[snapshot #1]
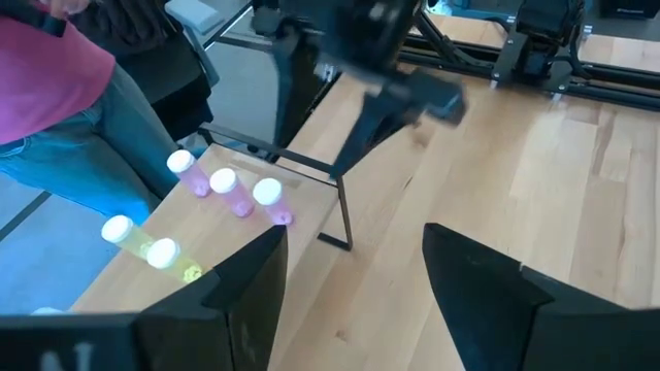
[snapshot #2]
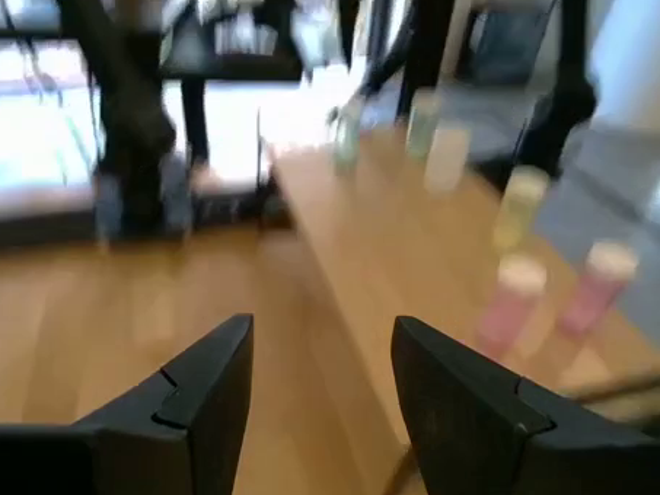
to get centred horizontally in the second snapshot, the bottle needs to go left.
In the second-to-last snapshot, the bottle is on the left.
